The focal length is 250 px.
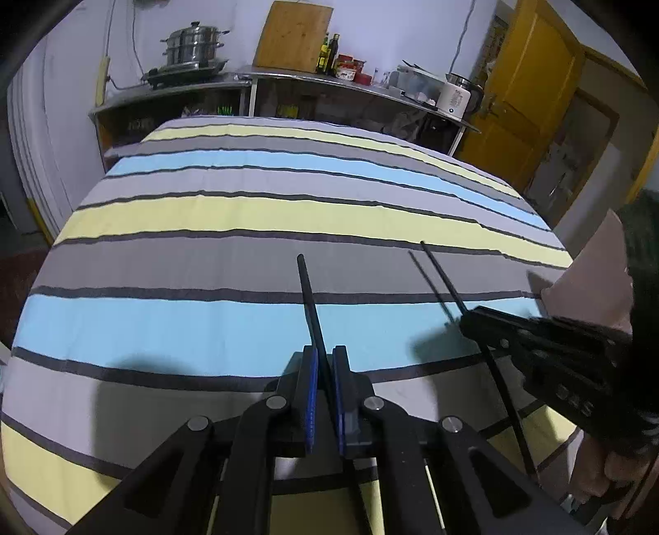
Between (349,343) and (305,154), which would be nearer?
(349,343)

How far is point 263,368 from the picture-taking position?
11.8cm

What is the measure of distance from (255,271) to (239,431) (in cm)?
10.4

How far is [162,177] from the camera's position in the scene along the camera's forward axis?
0.193 m

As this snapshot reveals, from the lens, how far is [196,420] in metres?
0.067

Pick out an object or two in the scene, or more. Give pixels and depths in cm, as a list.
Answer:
- striped cloth [206, 329]: 12.3 cm

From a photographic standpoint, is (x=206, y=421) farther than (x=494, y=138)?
No

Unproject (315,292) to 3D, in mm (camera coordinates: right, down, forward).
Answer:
(-7, 3, 152)

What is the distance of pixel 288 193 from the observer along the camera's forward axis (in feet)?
0.686

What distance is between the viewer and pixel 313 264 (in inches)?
6.51

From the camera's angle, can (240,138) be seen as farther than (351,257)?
Yes

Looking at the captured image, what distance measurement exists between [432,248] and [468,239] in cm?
6.3

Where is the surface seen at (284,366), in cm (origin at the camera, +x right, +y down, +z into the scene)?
(-2.1, 3.9, 12.1)

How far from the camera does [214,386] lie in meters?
0.107

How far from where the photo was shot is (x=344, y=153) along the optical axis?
0.958 feet

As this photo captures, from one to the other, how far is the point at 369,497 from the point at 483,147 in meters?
1.671

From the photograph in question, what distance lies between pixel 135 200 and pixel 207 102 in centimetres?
95.2

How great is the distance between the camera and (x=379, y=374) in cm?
12.9
